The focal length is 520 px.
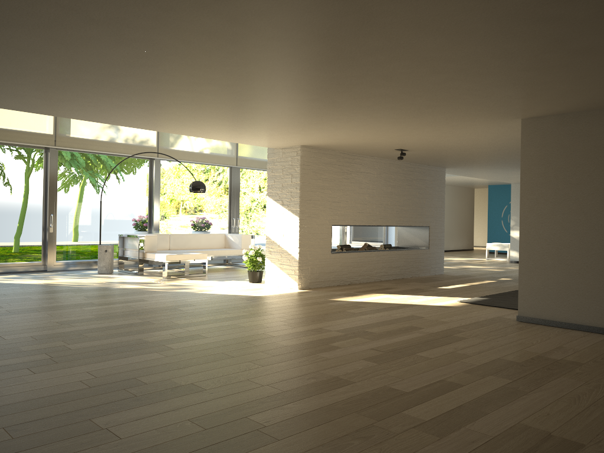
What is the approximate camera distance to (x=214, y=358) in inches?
137

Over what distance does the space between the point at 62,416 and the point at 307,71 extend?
2.53m

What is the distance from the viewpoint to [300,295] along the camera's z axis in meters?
6.55

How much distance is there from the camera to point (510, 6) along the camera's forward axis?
2461 mm

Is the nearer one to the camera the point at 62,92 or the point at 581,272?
the point at 62,92

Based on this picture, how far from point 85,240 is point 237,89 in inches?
246

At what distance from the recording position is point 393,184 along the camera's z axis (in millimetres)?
8546

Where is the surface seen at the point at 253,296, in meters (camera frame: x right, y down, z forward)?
(-0.59, 0.93, 6.33)

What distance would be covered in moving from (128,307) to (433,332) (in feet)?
10.1

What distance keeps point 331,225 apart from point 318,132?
185cm

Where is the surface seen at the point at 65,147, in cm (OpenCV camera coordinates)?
(-398, -122, 880)

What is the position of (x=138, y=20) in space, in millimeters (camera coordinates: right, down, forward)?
(-852, -1034, 2721)

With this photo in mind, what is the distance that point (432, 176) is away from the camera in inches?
368

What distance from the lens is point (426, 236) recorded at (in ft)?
30.7

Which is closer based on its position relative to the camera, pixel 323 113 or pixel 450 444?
pixel 450 444

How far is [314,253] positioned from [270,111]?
284 cm

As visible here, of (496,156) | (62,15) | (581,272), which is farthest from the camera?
(496,156)

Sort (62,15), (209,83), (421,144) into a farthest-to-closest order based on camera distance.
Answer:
(421,144) > (209,83) > (62,15)

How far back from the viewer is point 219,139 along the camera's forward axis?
6.69 metres

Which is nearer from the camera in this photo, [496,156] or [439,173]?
[496,156]

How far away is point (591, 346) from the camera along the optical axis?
159 inches

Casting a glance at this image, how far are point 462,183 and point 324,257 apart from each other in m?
10.1

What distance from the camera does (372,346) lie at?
12.8ft
